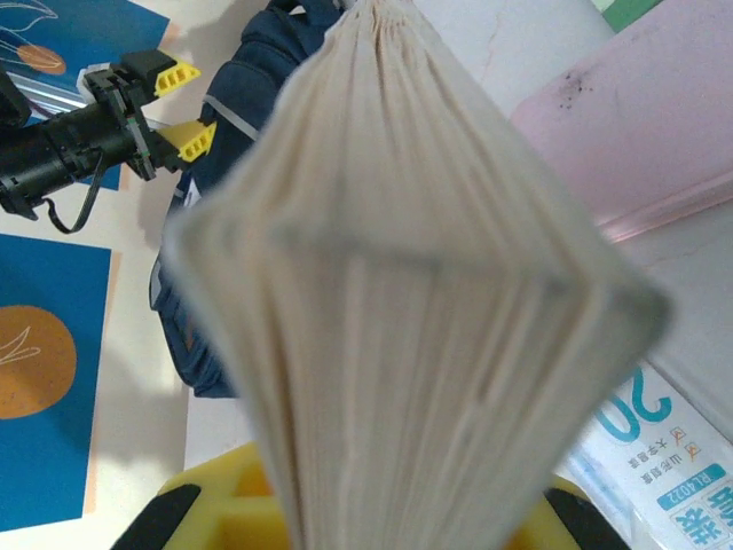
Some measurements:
How far is the surface at 133,42 beyond the surface at 176,131 as seen from the camera, in inches? Just the number.
Answer:
7.0
Which has the lower depth value, the surface at 189,46 or the surface at 655,458?
Answer:
surface at 655,458
Which of these is closer to the viewer: the surface at 125,272 or the surface at 669,408?
Answer:
surface at 669,408
What depth does the camera see the surface at 171,377 at, in inches? Just the number.
Answer:
30.5
From the surface at 655,458, how far is the surface at 176,131, in inches? Just the number.
Answer:
19.0
